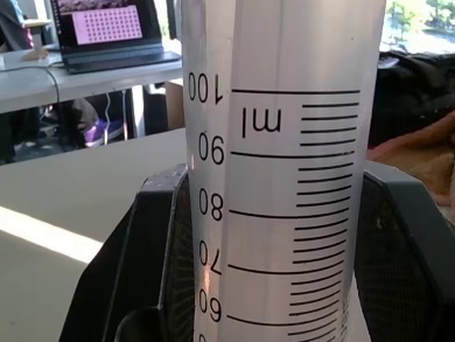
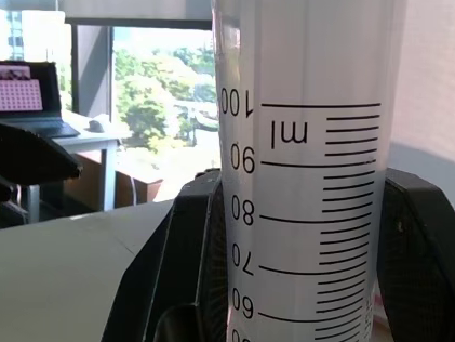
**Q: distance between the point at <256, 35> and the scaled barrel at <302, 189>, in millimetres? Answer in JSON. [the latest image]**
{"value_mm": 27}

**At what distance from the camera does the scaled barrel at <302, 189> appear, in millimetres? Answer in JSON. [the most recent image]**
{"value_mm": 73}

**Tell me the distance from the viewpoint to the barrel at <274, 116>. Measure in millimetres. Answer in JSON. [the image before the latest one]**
{"value_mm": 72}

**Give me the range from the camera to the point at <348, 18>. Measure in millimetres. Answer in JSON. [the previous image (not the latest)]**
{"value_mm": 71}

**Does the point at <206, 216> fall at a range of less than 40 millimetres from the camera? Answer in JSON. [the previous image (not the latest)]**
{"value": false}

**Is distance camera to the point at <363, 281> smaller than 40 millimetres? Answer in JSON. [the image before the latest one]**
{"value": false}

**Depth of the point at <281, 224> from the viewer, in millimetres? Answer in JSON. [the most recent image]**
{"value_mm": 77}

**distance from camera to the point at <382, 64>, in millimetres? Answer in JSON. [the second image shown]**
{"value_mm": 70}

